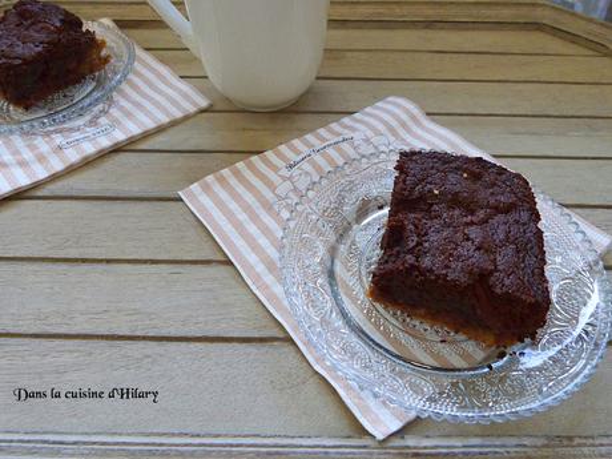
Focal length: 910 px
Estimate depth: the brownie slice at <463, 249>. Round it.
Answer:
Approx. 33 centimetres
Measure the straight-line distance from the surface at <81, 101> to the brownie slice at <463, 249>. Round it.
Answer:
Approx. 20 centimetres
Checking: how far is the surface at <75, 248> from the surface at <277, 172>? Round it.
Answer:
Approx. 9 centimetres
